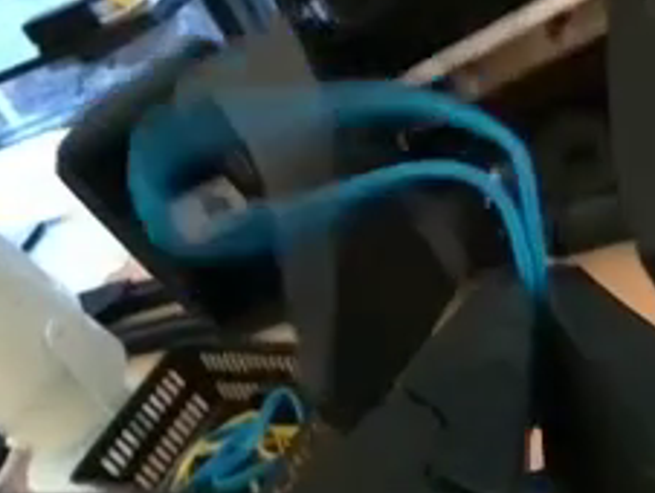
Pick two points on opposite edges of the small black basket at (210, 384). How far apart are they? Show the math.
True size ≈ 12.7 cm
Opposite edges: (91, 483), (259, 345)
Size in pixels = √((259 − 91)² + (483 − 345)²) = 217 px
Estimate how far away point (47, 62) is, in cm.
198.2
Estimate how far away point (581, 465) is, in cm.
8.2
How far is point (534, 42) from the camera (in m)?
0.17
